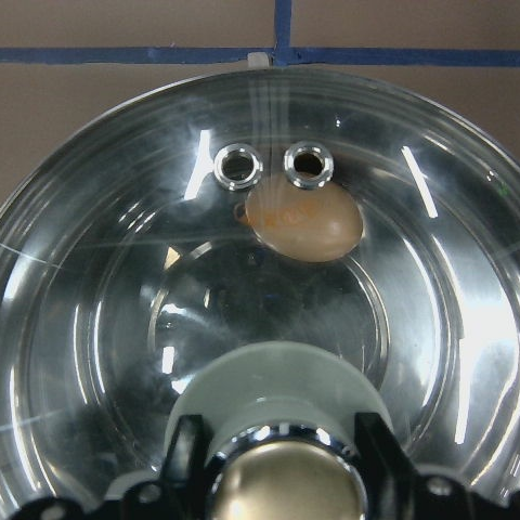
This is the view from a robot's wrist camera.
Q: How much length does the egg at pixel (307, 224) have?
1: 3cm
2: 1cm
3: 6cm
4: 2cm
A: 3
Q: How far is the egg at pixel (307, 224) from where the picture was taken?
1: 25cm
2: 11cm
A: 1
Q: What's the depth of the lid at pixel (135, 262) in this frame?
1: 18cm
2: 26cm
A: 2
